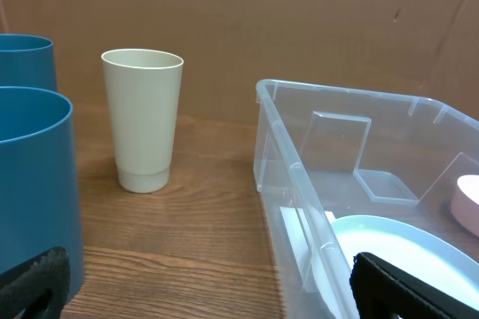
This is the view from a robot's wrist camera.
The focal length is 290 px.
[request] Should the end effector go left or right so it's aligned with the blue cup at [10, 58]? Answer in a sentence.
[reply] The blue cup at [10, 58] lies to the gripper's left.
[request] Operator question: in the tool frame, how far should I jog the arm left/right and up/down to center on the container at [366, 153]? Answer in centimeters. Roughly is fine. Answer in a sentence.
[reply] In gripper coordinates, pointing the fingers straight at the container at [366, 153] calls for a shift of 24 centimeters to the right and 12 centimeters down.
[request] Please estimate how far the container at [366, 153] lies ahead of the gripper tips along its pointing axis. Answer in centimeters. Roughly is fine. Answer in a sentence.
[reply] In the pointing direction, the distance still to close between the jaws and the container at [366, 153] is 34 centimeters.
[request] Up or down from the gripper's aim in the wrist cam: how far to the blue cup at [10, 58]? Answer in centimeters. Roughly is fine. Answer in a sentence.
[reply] For the arm to point straight at the blue cup at [10, 58], its up/down shift in the gripper's own frame is 4 centimeters up.
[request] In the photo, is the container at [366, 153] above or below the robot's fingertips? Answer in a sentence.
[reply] In the photo, the container at [366, 153] is above the robot's fingertips.
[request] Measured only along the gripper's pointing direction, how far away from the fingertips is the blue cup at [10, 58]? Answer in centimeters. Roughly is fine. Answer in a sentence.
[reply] The approach depth from the fingertips to the blue cup at [10, 58] is about 23 centimeters.
